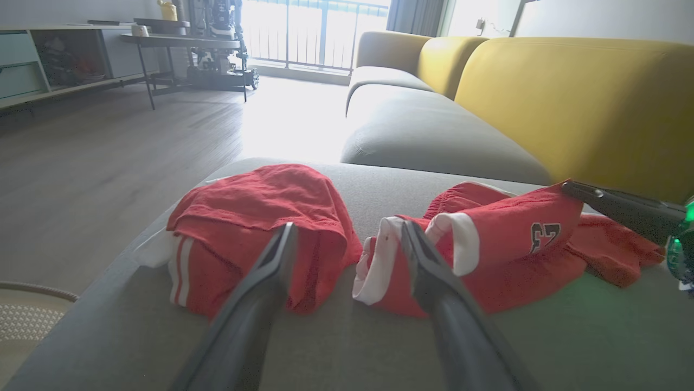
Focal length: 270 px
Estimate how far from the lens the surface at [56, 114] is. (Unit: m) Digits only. 1.606
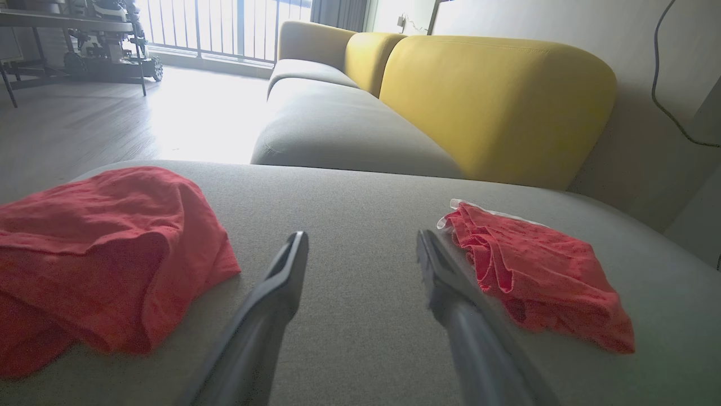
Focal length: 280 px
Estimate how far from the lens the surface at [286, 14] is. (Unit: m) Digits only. 3.236
